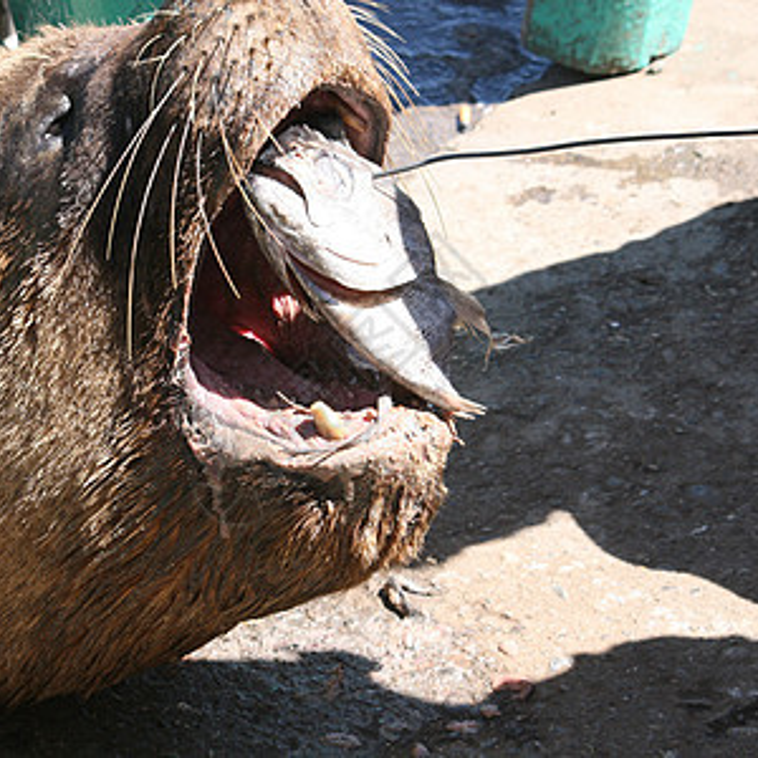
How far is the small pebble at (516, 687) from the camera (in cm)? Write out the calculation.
Opposite edges: (493, 687), (534, 690)
True size ~ 10.7 cm
Apparent size = sqrt((534 - 493)**2 + (690 - 687)**2) = 41 px
Focal length ~ 1430 px
Distance from the camera = focal length * true size / apparent size = 1430 * 10.7 / 41 = 373.2 cm
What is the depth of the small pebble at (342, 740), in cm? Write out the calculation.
Opposite edges: (324, 736), (361, 745)
True size ~ 9.3 cm
Apparent size = sqrt((361 - 324)**2 + (745 - 736)**2) = 38 px
Distance from the camera = focal length * true size / apparent size = 1430 * 9.3 / 38 = 350.0 cm
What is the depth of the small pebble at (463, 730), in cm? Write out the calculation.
Opposite edges: (444, 726), (483, 726)
True size ~ 9.5 cm
Apparent size = 483 - 444 = 39 px
Distance from the camera = focal length * true size / apparent size = 1430 * 9.5 / 39 = 348.3 cm
